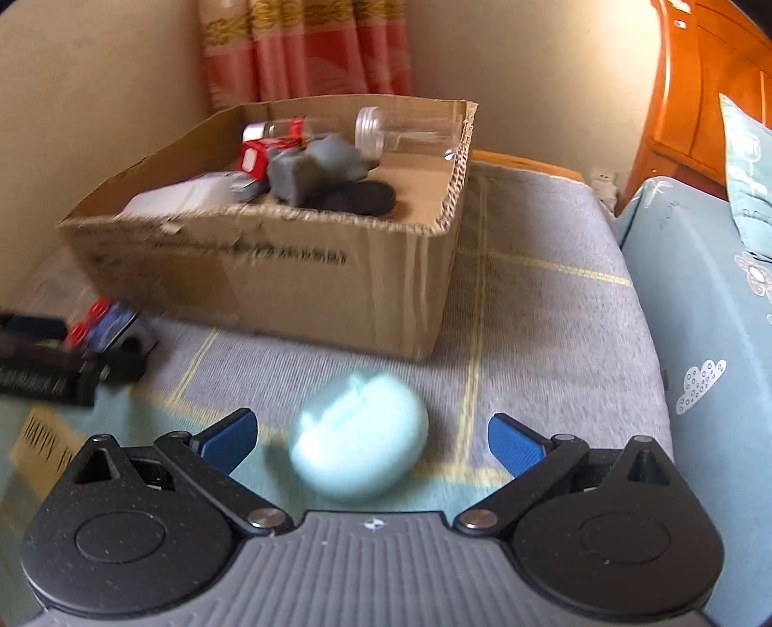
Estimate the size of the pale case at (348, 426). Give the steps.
Physical size ≈ 4.9 cm
Endpoints: (316, 394), (401, 479)
Size in the image = √((401 - 316)² + (479 - 394)²) = 120 px
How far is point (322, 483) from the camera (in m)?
0.127
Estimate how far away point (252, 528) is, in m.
0.054
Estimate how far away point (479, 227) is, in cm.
25.6
